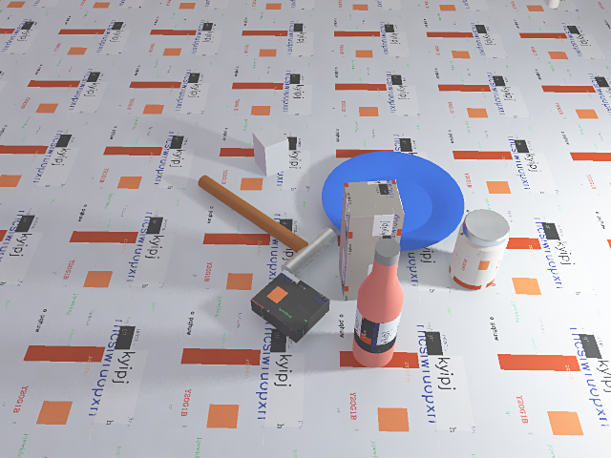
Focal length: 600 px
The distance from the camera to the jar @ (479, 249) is 34.9 inches.
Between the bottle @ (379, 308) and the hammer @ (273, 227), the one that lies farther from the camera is the hammer.
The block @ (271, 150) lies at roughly 43.5 inches from the camera.
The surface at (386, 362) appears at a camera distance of 34.1 inches.
